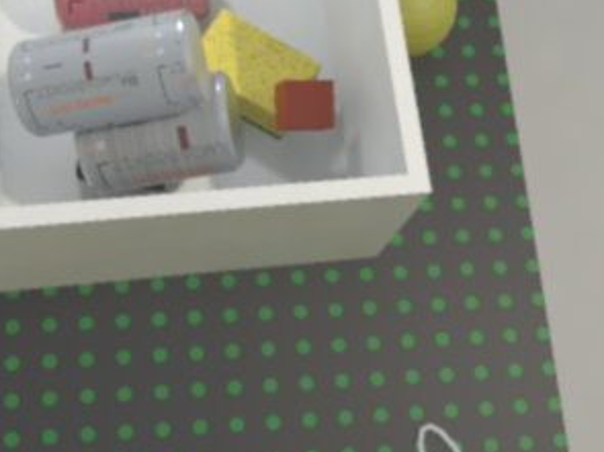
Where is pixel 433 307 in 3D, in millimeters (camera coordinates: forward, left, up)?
(767, -103, -64)

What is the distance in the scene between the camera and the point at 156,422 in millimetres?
715

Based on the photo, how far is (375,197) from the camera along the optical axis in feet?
1.988

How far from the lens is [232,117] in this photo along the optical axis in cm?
68.1

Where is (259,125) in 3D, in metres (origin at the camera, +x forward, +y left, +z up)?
(0.780, 0.035, 0.081)

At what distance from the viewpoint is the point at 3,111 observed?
29.94 inches

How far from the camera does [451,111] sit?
815 millimetres

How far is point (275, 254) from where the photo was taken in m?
0.722

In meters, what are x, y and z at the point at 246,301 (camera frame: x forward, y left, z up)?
(0.748, 0.043, -0.058)

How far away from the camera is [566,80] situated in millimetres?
1541

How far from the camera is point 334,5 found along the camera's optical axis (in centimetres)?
77.9

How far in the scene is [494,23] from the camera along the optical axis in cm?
84.4
